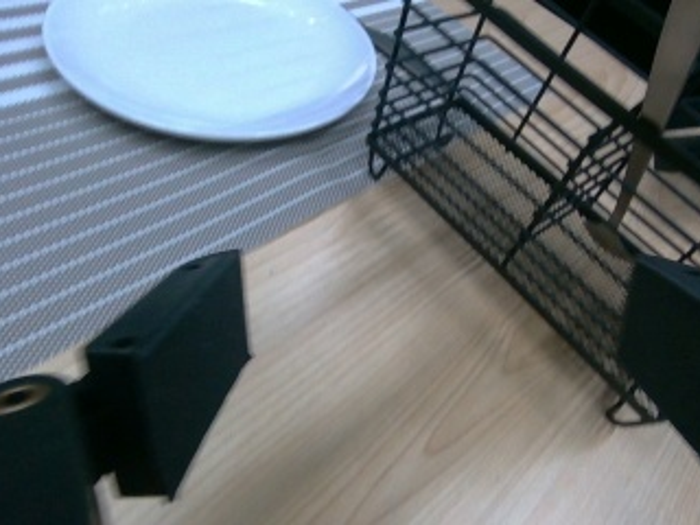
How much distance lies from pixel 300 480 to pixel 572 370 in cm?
14.6

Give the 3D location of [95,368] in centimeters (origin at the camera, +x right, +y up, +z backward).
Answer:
(-3.3, -1.4, -6.5)

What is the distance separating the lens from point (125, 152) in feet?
0.883

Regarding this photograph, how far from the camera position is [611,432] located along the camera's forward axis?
22.1 cm

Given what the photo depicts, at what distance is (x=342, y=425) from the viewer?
0.203 metres

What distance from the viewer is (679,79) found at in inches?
5.58

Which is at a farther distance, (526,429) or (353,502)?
(526,429)

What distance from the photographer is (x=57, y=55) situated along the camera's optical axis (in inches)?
10.95

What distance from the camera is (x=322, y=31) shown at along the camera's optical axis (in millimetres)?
360

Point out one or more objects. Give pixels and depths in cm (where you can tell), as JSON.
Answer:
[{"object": "basket", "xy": [539, 165]}, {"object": "plate", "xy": [204, 62], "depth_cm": 32.0}]

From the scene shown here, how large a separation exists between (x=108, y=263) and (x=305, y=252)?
91mm

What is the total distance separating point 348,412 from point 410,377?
0.034 metres

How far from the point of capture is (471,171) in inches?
12.35

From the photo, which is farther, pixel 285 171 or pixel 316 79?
pixel 316 79

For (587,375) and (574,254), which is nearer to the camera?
(587,375)

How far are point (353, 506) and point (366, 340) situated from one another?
0.073 m

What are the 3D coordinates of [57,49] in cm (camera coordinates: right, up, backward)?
(-16.5, 12.1, -28.2)

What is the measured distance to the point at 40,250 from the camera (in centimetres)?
22.7
